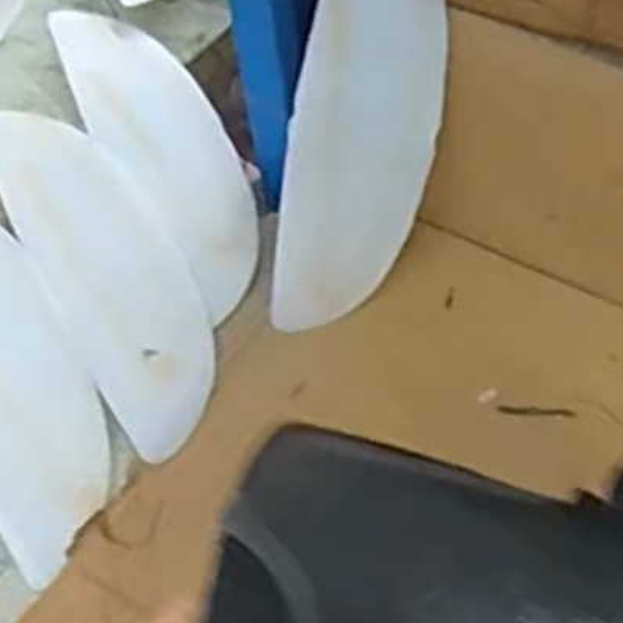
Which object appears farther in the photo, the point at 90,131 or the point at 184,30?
the point at 184,30

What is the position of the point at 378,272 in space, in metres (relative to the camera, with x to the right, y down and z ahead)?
(0.036, -0.021, 0.587)

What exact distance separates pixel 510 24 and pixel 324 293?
0.17 metres

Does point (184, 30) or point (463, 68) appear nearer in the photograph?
point (463, 68)

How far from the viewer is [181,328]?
587mm

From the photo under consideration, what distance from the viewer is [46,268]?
58.2 centimetres

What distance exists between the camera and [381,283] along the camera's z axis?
0.59m

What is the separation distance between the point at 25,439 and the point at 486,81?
0.29 m

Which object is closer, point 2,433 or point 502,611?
point 502,611

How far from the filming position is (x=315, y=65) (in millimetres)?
546

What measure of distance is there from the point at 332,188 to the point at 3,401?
7.57 inches

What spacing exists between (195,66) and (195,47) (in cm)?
1.3

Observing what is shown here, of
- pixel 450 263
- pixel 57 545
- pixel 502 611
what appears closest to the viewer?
pixel 502 611

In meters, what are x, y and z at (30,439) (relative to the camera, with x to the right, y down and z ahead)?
(-0.134, 0.061, 0.554)

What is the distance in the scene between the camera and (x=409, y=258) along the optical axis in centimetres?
60.1

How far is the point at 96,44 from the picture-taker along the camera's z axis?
2.169ft

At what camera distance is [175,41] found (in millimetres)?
678

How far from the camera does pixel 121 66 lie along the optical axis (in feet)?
2.16

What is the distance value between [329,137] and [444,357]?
0.13 metres

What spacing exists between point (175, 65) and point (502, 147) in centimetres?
21.1

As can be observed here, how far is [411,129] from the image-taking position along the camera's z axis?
0.56 m

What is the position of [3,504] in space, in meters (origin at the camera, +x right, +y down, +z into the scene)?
(-0.143, 0.089, 0.543)

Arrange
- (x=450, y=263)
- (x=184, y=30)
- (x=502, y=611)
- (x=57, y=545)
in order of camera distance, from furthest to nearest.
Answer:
(x=184, y=30)
(x=450, y=263)
(x=57, y=545)
(x=502, y=611)
